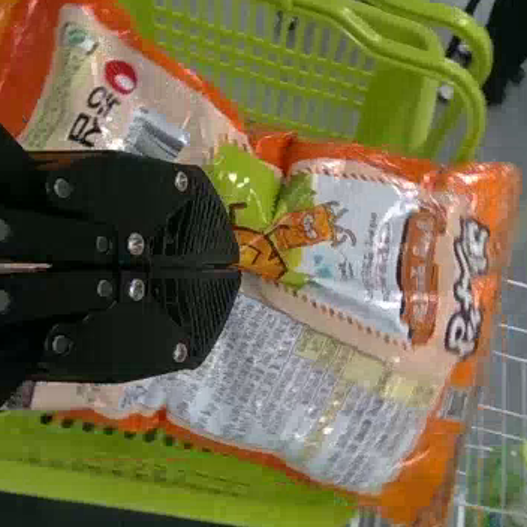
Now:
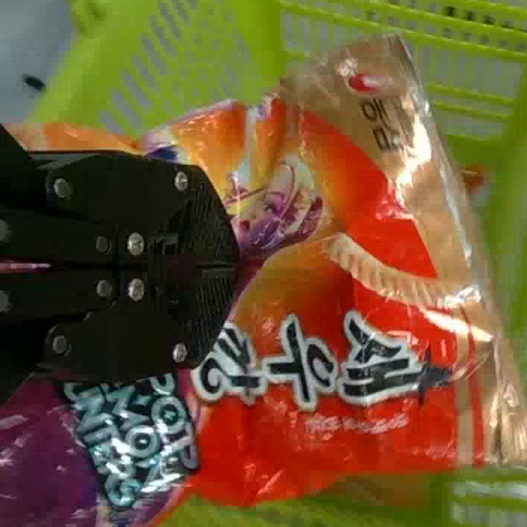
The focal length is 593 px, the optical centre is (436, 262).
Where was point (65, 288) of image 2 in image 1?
on the gripper
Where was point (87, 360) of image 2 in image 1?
on the gripper
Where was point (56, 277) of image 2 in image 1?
on the gripper
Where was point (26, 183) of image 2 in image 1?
on the gripper
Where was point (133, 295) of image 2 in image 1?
on the gripper
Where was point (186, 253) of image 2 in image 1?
on the gripper
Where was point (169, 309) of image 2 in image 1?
on the gripper
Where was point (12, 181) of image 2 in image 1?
on the gripper
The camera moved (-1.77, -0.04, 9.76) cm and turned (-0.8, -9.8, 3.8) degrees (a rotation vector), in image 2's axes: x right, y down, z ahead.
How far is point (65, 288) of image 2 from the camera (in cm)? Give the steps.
Match in image 1: it moves with the camera, so can't triangulate
Depth ≈ 11.0 cm
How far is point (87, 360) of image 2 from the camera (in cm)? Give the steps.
Match in image 1: it moves with the camera, so can't triangulate
Depth ≈ 11.8 cm
